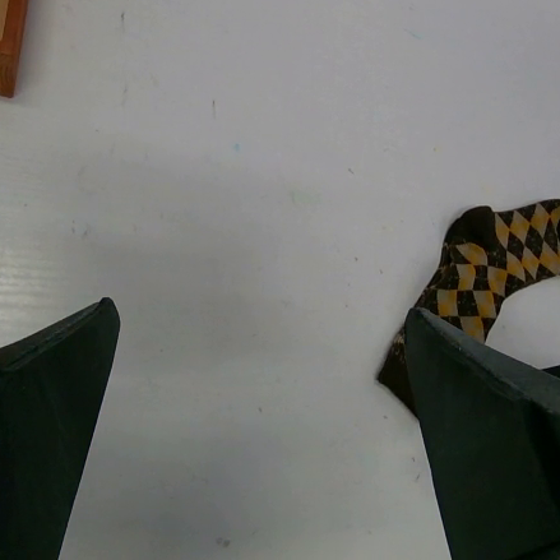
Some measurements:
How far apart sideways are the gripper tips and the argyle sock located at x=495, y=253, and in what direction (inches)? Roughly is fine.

Best guess: 8 inches right.

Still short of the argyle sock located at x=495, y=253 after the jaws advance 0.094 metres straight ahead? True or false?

True

